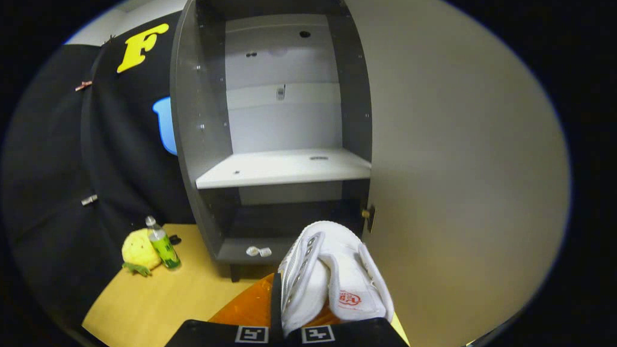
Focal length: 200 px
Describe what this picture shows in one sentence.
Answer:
A fisheye view from a gripper holding a white item with a red logo in front of an open dark grey cabinet with a white shelf, with a black cloth bearing a yellow letter F and a few small yellow and green items off to the left.
Can you tell me which is farther away, the point at <260, 155> or the point at <179, 61>?
Answer:
The point at <260, 155>.
Which has the lower depth value, the shoe cabinet at <271, 118> or the light shelf at <282, 168>?
Answer:
The light shelf.
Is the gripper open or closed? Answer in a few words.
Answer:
Closed on a white item.
Tell me whether the point at <228, 88> is closer to the camera than the point at <241, 182>.
Answer:
No.
How much distance separates the camera from the point at <157, 121> (centimeters)?
Answer:
Approximately 68.6 centimetres.
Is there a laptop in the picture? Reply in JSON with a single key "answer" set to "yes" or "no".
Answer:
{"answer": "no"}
